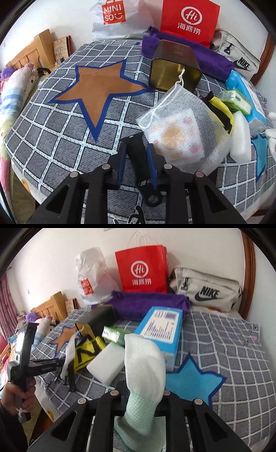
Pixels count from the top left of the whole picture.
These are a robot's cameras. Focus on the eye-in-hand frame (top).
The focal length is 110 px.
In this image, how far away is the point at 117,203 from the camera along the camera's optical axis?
9.1 cm

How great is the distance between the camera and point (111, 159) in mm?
88

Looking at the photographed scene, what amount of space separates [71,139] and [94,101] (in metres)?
0.069

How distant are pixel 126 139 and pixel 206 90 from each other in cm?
20.5

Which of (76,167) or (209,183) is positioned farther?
(76,167)

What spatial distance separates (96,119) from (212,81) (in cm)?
28.2

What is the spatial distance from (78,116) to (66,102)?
4.4 centimetres

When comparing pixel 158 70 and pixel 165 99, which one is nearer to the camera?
pixel 165 99

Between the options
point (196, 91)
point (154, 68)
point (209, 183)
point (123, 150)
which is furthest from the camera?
point (196, 91)

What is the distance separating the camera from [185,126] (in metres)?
0.109

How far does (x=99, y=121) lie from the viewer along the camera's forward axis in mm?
142

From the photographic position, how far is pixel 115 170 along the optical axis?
0.243 ft

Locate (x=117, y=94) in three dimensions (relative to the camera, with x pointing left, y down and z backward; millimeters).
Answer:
(31, -41, -168)

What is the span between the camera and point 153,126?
0.130 metres

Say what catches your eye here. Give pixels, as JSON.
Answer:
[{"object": "white net pouch", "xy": [182, 133]}]

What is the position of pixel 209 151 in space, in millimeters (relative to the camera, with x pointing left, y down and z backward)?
(-80, 35, -93)

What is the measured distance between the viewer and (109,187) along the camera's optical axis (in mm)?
63

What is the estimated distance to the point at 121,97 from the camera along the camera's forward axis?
0.543ft
